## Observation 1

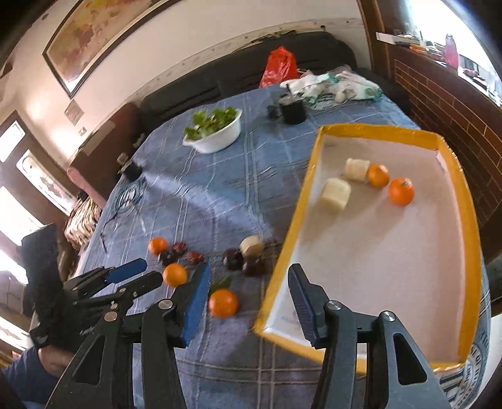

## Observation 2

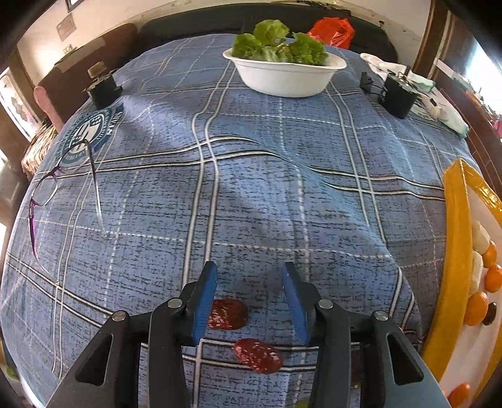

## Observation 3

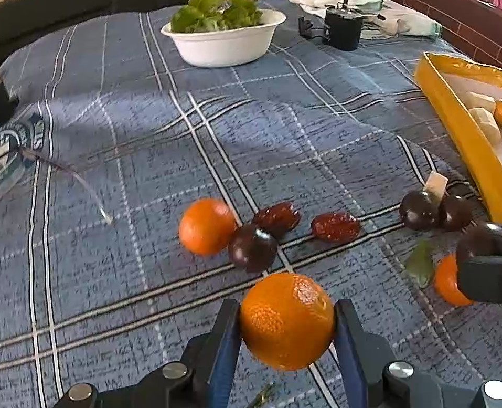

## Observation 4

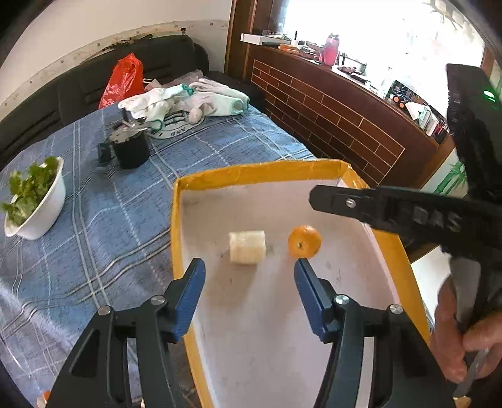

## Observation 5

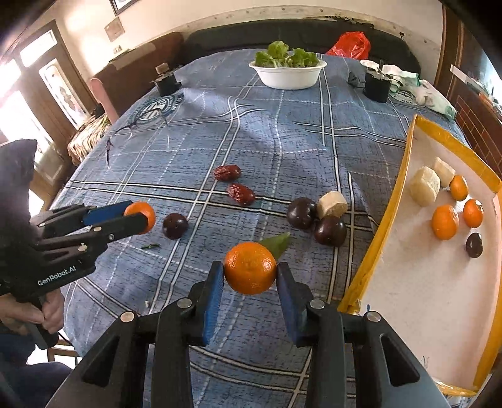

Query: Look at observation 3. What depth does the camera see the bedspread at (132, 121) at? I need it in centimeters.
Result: 29.3 centimetres.
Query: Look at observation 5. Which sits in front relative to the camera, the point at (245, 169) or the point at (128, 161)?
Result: The point at (245, 169).
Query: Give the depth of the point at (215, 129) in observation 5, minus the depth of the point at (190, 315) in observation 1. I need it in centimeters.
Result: 20.4 centimetres.
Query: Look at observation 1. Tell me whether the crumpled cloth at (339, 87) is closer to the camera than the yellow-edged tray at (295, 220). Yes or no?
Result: No.
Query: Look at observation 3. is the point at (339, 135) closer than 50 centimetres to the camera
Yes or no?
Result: Yes.
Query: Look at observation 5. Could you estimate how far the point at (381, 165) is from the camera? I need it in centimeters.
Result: 19.4 centimetres.
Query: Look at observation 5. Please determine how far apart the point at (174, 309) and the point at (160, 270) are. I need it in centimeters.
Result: 12.1 centimetres.
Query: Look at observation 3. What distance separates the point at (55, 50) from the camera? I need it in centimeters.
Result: 45.6 centimetres.
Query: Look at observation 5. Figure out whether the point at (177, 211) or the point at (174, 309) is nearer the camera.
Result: The point at (174, 309).
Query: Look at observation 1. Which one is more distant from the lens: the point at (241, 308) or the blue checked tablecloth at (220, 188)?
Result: The blue checked tablecloth at (220, 188).
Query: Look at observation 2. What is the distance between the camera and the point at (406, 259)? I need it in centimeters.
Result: 12.0 centimetres.
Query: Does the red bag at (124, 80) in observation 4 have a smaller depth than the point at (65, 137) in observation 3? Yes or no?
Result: No.
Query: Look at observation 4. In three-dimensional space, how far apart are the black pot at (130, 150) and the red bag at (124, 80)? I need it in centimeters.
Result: 69.6 centimetres.
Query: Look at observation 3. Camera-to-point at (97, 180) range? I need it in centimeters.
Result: 24.7 centimetres.
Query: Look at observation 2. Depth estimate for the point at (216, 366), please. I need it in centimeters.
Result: 9.9 centimetres.
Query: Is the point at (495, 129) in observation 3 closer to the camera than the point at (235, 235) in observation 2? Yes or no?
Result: No.
